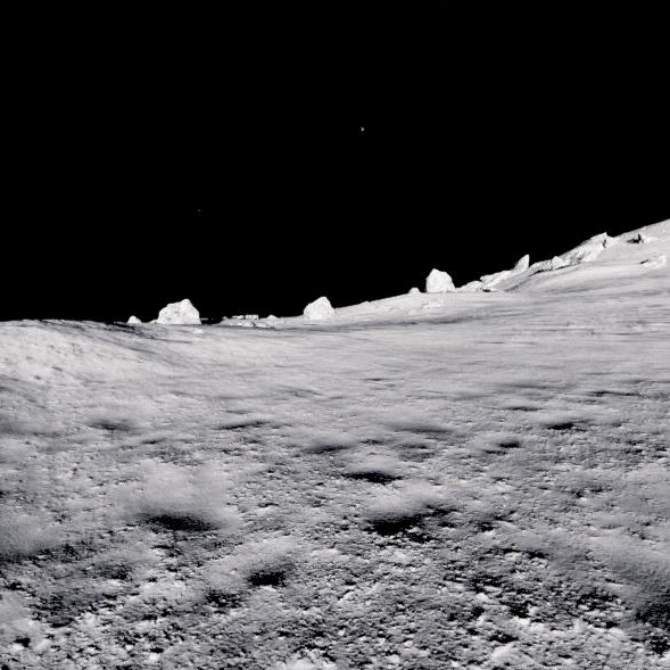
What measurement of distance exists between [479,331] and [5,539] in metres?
20.1

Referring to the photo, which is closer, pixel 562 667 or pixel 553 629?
pixel 562 667

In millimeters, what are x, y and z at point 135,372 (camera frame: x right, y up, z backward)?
(-6188, -1190, -11188)

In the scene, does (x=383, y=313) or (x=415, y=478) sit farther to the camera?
(x=383, y=313)

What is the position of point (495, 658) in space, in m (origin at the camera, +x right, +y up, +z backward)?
(1.00, -2.02, -2.23)

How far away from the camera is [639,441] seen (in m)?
5.42

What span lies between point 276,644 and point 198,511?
2009 millimetres

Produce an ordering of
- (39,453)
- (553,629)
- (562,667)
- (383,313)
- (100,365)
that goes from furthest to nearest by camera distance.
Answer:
1. (383,313)
2. (100,365)
3. (39,453)
4. (553,629)
5. (562,667)

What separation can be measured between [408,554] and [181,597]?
1947mm

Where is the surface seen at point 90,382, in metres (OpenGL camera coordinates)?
(-6.80, -1.35, -9.98)

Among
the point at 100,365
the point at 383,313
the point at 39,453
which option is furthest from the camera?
the point at 383,313

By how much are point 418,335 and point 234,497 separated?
1677cm

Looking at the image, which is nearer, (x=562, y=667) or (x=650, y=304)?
(x=562, y=667)

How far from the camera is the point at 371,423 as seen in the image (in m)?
6.86

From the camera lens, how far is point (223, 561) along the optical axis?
3.24 meters

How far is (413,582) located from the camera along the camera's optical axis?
9.56 feet

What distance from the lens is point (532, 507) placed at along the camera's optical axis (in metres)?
3.90

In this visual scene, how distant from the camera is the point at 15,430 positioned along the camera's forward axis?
6563 millimetres

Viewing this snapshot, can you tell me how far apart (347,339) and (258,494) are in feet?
46.7

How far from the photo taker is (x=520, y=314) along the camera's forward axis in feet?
90.0

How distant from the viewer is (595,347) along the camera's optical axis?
1376 centimetres

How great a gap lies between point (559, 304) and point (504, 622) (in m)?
35.3

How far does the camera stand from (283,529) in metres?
3.68
